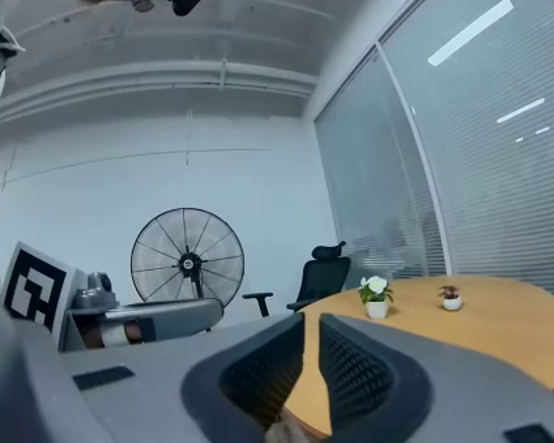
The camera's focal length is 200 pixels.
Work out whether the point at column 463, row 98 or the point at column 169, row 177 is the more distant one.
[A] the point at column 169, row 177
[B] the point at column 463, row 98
A
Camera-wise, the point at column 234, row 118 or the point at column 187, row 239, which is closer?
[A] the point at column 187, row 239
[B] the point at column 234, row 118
A
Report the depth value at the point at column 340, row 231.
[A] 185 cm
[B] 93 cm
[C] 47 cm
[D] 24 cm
A
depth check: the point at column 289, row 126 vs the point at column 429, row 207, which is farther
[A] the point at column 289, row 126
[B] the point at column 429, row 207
A
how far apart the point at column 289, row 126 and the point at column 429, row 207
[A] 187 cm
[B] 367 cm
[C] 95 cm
A
